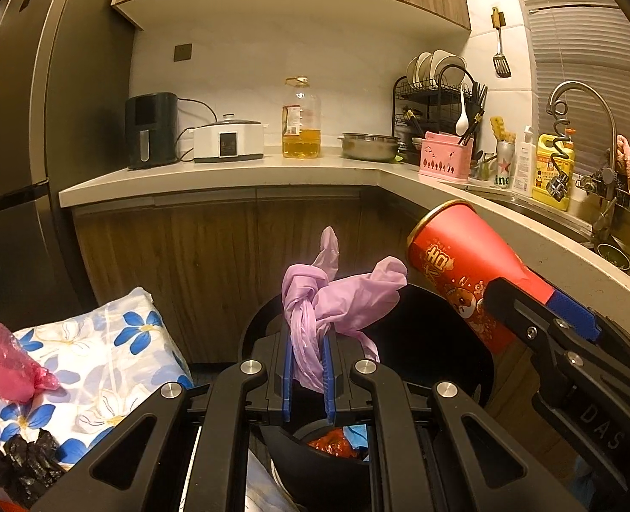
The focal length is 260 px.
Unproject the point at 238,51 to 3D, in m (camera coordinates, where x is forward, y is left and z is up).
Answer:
(0.900, 0.341, 0.938)

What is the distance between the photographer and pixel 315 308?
10.2cm

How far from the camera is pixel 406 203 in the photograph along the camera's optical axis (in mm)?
616

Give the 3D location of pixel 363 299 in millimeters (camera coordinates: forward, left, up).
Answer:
(107, -20, -18)

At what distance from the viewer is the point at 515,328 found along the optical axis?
91 mm

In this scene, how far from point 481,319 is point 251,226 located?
657 millimetres

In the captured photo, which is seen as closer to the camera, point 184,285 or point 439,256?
point 439,256

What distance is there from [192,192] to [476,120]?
30.83 inches

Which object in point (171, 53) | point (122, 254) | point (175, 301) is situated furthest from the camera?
point (171, 53)

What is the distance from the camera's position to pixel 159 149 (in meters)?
0.805

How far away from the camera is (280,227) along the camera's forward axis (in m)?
0.729

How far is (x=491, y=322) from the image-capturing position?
4.37 inches

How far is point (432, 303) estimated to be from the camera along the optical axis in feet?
0.904

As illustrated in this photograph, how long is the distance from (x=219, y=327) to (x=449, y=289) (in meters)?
0.827

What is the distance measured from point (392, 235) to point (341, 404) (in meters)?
0.676

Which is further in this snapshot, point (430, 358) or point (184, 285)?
point (184, 285)

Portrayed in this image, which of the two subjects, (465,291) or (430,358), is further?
(430,358)

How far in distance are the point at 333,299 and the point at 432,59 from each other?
1.147 meters

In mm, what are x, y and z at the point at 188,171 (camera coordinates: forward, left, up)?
(603, 327, 220)

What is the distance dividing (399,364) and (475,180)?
0.826m

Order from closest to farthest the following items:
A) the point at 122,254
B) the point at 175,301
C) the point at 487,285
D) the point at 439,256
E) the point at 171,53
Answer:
1. the point at 487,285
2. the point at 439,256
3. the point at 122,254
4. the point at 175,301
5. the point at 171,53

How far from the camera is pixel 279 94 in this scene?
1034 millimetres

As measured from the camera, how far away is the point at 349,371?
7.7cm
